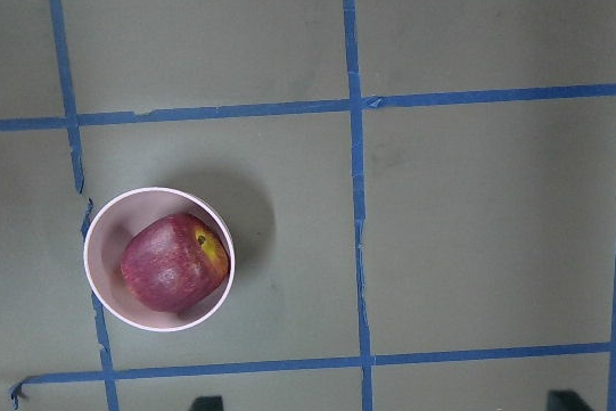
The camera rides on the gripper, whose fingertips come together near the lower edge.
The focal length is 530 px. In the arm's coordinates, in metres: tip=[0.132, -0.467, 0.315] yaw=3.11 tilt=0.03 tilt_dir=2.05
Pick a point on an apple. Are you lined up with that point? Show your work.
Apple: at (174, 262)
Spot straight below the gripper: (353, 234)
Offset right in the image ~ -0.144 m
Offset up in the image ~ -0.011 m
Image right, in the arm's axes = (cos(yaw), sin(yaw)) = (cos(3.11), sin(3.11)) = (-1.000, 0.032)
Image up, in the arm's axes = (-sin(yaw), cos(yaw)) = (-0.032, -1.000)
Move = offset right * image right + offset up * image up = -0.144 * (-1.000, 0.032) + (-0.011) * (-0.032, -1.000) = (0.144, 0.006) m
New position = tip + move = (0.132, -0.467) + (0.144, 0.006) = (0.276, -0.461) m
Distance to move = sqrt(0.144**2 + 0.006**2) = 0.144 m
Lined up (within 0.02 m)? 0.144 >= 0.02, so no
